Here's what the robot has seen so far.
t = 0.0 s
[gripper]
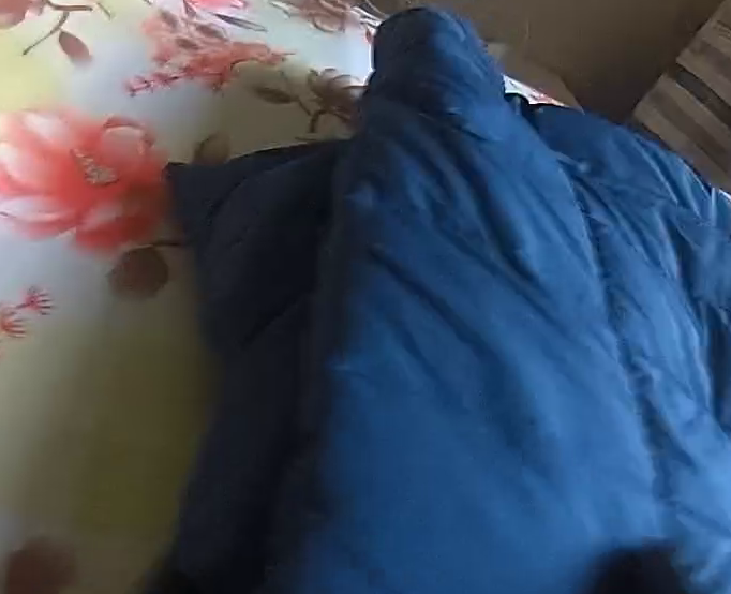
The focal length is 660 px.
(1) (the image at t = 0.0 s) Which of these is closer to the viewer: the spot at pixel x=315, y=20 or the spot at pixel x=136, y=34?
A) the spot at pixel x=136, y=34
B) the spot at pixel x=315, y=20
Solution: A
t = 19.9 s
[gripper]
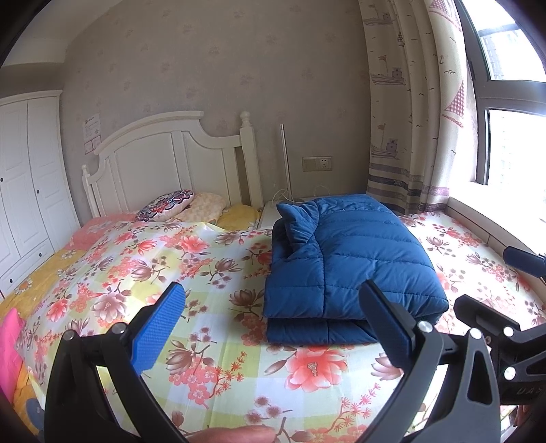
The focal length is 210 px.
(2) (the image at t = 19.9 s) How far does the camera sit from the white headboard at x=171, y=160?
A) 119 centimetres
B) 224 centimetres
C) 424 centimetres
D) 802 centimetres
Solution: A
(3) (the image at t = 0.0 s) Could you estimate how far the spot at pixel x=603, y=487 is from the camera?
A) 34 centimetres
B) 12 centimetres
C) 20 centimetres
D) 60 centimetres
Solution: B
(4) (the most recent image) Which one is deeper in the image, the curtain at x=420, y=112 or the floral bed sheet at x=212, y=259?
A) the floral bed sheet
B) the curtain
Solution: B
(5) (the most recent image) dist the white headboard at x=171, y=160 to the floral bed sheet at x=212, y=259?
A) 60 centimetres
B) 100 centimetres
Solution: B
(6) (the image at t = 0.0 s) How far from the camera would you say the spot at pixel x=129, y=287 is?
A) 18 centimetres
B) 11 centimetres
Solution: A
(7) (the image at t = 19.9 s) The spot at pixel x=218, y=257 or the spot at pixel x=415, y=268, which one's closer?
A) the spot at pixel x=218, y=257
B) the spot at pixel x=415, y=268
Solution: B
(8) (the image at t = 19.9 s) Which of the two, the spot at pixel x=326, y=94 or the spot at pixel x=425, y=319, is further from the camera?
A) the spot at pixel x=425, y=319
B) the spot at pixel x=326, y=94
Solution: B
